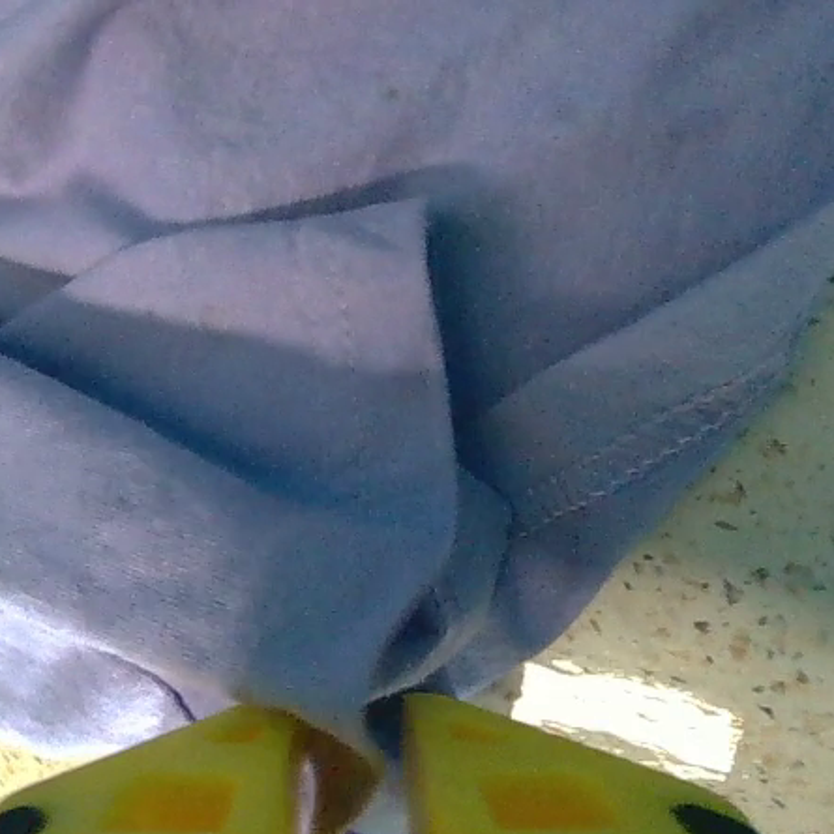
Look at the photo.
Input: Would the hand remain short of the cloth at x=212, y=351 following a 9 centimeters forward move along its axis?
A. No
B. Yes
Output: A. No
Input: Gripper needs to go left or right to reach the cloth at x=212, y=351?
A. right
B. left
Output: B. left
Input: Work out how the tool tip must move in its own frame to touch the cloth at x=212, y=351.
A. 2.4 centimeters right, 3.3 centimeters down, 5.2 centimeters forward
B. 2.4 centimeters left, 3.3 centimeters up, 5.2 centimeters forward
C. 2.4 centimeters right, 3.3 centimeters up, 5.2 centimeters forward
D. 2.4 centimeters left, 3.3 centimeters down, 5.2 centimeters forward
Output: B. 2.4 centimeters left, 3.3 centimeters up, 5.2 centimeters forward
